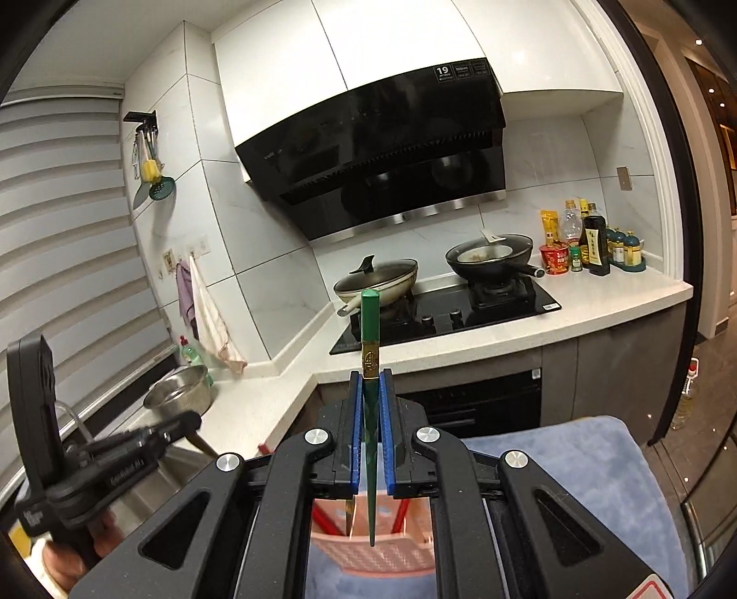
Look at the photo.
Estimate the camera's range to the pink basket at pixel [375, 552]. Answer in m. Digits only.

0.234

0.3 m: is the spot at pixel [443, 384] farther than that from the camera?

Yes

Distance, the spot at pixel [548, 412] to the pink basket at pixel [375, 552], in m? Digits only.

0.760

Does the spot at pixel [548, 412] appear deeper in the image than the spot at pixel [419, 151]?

No

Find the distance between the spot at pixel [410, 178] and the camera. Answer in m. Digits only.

0.998

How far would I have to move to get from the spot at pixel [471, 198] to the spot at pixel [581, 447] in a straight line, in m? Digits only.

0.979

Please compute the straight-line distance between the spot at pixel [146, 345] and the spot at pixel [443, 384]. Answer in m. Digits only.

1.081

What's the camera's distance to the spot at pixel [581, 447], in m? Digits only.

0.342

